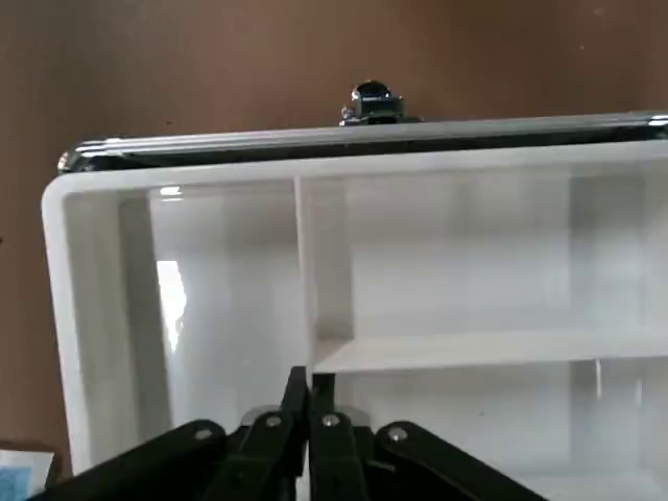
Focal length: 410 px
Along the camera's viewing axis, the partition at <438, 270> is 16.9 cm out.
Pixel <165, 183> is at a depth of 14.3 cm.
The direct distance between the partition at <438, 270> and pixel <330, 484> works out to 10.9 cm.
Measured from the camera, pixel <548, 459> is 17.3 cm away.
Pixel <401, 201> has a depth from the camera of 16.7 cm.
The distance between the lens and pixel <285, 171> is 14.1 cm.
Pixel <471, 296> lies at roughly 17.0 cm from the camera.
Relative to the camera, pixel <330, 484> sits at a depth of 7.7 cm.
